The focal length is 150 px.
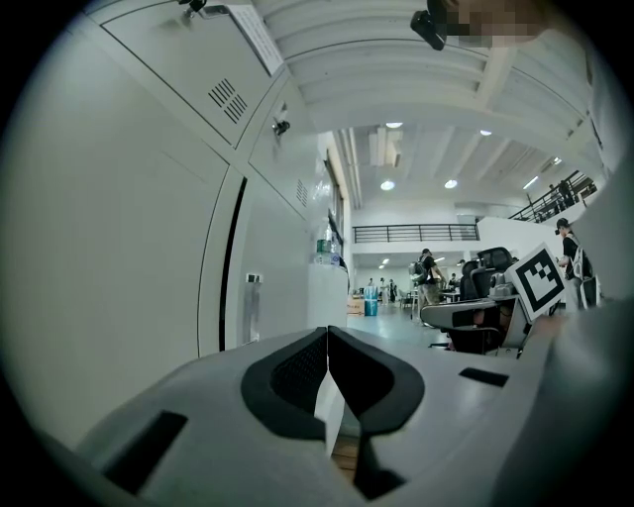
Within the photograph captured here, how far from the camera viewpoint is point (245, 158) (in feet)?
0.664

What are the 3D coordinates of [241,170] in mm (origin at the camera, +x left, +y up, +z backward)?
(123, 129, -198)

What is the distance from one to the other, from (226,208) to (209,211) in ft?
0.090

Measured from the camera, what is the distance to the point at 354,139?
3.501 metres

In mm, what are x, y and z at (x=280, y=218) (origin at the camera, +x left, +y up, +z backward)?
(86, 77, -311)

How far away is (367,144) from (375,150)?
0.350 metres

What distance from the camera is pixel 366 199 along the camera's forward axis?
615.1cm

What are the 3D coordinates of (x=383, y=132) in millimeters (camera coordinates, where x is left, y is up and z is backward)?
(-1751, 3411, -3318)

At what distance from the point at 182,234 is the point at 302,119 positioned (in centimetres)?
52.2

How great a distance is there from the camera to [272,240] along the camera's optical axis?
28.4cm

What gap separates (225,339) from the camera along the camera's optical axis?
165 millimetres

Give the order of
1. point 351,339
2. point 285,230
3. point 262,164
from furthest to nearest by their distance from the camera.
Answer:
point 285,230 → point 262,164 → point 351,339

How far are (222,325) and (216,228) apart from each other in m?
0.126

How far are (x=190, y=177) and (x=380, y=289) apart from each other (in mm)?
5684

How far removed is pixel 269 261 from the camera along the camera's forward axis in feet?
0.898

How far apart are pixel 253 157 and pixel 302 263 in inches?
11.08

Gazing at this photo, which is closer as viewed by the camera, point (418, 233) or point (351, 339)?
point (351, 339)

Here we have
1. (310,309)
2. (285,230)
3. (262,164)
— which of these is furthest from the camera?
(310,309)

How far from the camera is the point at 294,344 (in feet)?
0.267

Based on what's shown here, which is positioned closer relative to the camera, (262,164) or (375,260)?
(262,164)

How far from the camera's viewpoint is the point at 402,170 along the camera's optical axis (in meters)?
4.464

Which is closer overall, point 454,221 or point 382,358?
point 382,358

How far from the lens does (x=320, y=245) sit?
640 mm
